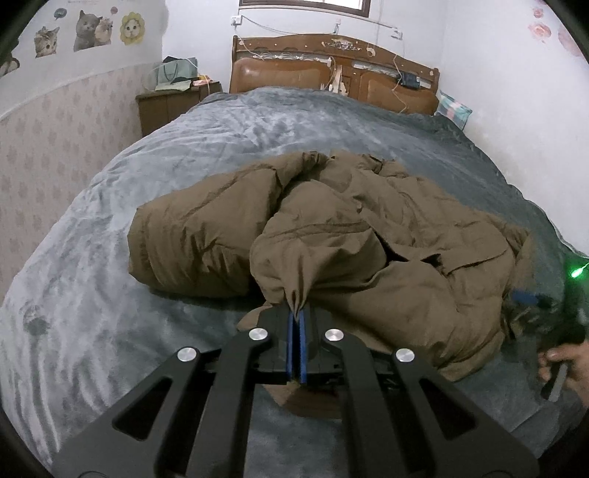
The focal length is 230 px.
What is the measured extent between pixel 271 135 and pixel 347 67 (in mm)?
1408

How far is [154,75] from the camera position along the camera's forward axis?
4.702 feet

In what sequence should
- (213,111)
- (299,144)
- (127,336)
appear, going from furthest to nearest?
(213,111) > (299,144) > (127,336)

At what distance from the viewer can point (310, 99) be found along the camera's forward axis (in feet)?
4.748

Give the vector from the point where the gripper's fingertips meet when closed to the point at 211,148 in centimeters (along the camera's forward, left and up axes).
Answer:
(65.3, 30.9, 37.1)

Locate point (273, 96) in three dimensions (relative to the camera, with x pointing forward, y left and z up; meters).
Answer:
(1.431, 0.141, 1.026)

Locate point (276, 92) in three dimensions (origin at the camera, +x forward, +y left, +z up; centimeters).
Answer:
(147.6, 12.8, 109.9)

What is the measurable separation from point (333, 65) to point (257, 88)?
0.720m

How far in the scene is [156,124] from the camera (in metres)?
1.633

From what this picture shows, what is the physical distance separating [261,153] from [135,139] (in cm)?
153.2

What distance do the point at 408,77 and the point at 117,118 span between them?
2.534 metres

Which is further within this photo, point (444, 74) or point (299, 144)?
point (444, 74)

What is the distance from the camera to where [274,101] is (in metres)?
1.369

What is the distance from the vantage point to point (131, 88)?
1211 millimetres

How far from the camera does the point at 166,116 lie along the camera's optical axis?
159.3 cm

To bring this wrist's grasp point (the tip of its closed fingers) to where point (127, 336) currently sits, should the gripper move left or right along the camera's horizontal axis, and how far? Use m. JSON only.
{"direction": "left", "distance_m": 0.247}

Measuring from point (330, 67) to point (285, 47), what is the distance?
0.463 meters

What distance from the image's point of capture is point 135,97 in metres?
1.300

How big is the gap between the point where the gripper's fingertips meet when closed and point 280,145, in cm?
84.0

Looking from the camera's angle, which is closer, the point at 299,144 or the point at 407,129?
the point at 299,144

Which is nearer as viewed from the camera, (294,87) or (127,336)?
(127,336)

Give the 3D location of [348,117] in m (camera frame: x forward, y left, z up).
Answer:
(1.289, -0.358, 0.766)

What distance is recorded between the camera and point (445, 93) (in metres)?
1.484

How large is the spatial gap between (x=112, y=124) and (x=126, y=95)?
0.298 m

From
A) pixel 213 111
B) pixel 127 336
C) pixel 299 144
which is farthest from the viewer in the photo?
pixel 213 111

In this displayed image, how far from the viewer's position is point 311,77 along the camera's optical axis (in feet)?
5.358
